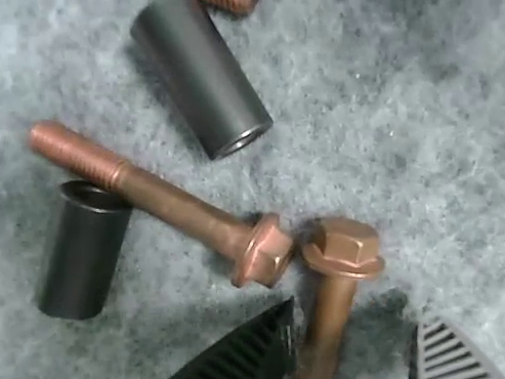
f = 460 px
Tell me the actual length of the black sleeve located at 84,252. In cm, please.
3.6 cm
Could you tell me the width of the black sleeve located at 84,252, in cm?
1.6 cm
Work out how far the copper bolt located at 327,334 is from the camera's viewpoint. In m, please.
0.122 m
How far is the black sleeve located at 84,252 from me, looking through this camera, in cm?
11.8 cm
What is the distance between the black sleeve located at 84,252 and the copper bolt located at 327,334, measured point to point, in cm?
6.6 cm
